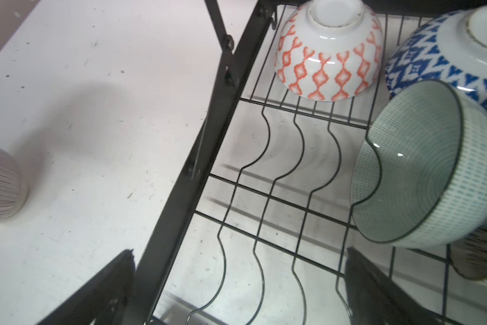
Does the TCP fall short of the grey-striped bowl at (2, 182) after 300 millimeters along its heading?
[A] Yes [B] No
[B] No
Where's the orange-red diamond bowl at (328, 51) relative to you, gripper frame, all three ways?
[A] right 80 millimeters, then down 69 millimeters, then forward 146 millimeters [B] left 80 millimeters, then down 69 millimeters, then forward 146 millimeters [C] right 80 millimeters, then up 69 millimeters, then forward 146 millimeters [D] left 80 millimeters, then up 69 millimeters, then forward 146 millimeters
[C] right 80 millimeters, then up 69 millimeters, then forward 146 millimeters
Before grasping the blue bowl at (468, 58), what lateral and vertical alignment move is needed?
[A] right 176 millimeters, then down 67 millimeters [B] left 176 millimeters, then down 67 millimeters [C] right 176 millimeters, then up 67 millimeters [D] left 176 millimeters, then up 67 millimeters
[C] right 176 millimeters, then up 67 millimeters
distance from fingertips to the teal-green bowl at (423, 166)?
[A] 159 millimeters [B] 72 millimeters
[A] 159 millimeters
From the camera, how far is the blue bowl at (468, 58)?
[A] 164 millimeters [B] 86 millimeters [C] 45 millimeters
[A] 164 millimeters
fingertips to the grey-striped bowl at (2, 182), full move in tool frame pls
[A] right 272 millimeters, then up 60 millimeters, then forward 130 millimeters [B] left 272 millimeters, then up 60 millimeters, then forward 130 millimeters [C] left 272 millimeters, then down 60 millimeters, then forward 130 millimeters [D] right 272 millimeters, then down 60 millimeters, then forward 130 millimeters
[C] left 272 millimeters, then down 60 millimeters, then forward 130 millimeters
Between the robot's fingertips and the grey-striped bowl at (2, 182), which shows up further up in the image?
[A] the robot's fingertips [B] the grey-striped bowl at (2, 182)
[B] the grey-striped bowl at (2, 182)
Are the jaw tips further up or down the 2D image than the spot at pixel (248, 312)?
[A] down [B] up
[B] up
